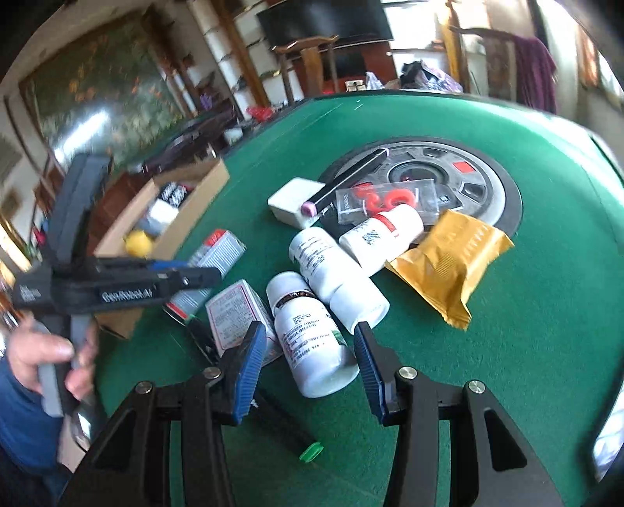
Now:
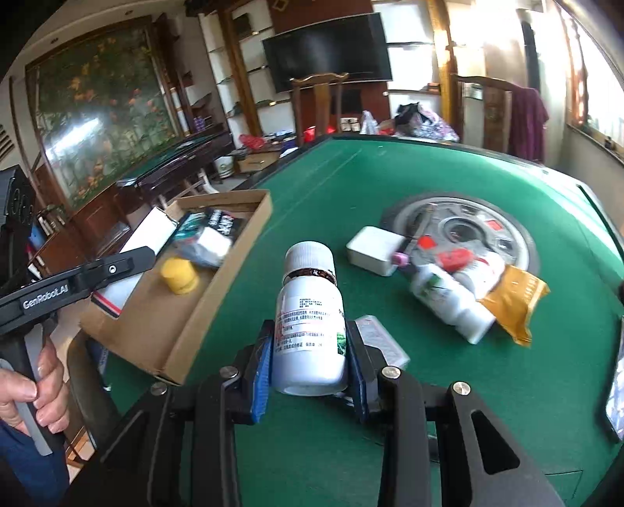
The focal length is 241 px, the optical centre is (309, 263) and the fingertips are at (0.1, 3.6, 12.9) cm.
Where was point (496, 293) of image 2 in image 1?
[418, 249]
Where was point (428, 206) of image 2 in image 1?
[379, 152]
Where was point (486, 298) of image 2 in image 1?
[402, 257]
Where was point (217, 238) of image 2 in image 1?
[166, 209]
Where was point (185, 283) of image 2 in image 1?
[144, 251]
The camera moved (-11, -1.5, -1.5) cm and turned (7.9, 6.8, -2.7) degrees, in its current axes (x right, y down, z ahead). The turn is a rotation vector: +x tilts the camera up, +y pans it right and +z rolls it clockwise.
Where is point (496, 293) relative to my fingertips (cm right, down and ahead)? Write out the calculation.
In image 1: (418, 249)
Lens distortion: too large to triangulate
Depth by eye ≈ 17.0 cm
Right of the camera ≈ 17.1 cm
Down from the camera ≈ 2.7 cm
From the fingertips = (right, down, depth) - fingertips = (17.1, 2.7, 17.0) - (0.1, 3.6, 12.9) = (17.0, -0.9, 4.1) cm
Between the fingers? no
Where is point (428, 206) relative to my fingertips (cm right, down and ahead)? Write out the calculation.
In image 1: (379, 152)
Lens distortion: too large to triangulate
Depth by eye ≈ 29.9 cm
Right of the camera ≈ 16.4 cm
Down from the camera ≈ -7.9 cm
From the fingertips = (right, down, depth) - fingertips = (16.4, -7.9, 29.9) - (0.1, 3.6, 12.9) = (16.3, -11.5, 17.0) cm
Between the fingers? no
